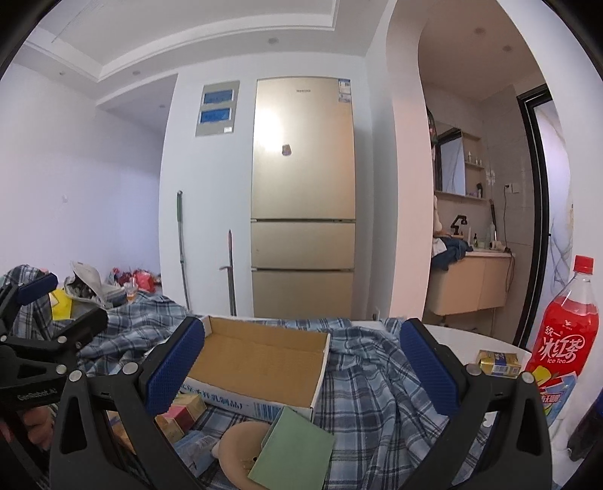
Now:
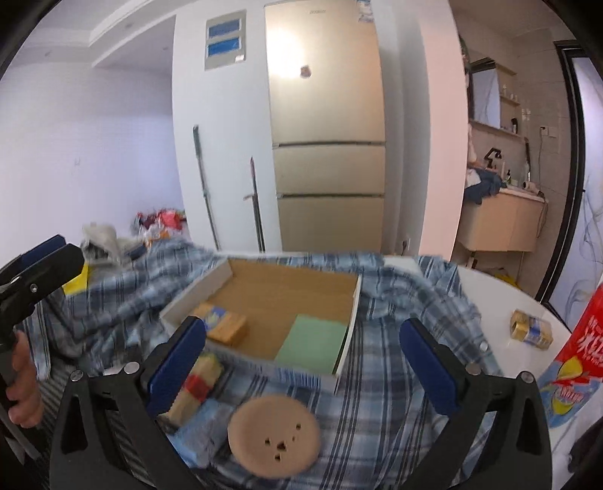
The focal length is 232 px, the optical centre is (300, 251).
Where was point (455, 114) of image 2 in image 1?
[421, 187]
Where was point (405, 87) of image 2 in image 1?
[376, 165]
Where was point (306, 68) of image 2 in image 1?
[287, 146]
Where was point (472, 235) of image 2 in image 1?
[441, 300]
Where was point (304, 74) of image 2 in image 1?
[285, 152]
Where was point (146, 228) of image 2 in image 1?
[120, 285]
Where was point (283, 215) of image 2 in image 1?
[257, 288]
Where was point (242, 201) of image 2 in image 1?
[218, 272]
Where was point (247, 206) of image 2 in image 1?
[221, 277]
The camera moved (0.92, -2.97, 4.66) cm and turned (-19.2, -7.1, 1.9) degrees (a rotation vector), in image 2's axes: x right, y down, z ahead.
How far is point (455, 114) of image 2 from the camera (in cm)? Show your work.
In image 1: (421, 187)
Lens distortion: too large to triangulate
Depth: about 83.8 cm
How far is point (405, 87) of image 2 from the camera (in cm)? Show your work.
In image 1: (376, 165)
Lens distortion: too large to triangulate
Depth: about 110.7 cm
